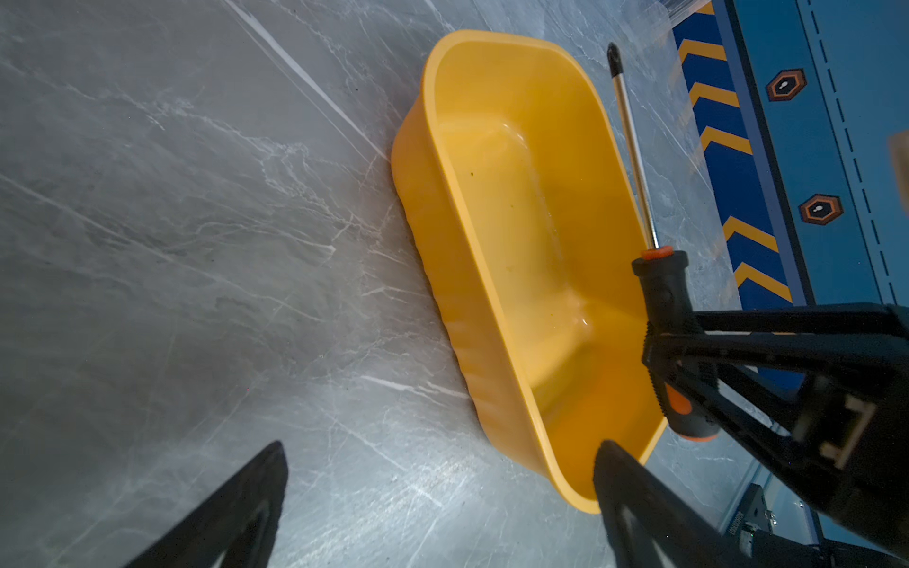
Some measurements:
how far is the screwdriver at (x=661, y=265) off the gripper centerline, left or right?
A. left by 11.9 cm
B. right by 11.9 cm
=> B
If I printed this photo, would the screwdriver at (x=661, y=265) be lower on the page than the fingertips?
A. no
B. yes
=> A
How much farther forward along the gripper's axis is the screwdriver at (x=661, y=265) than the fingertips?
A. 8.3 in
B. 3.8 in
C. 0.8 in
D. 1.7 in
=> B
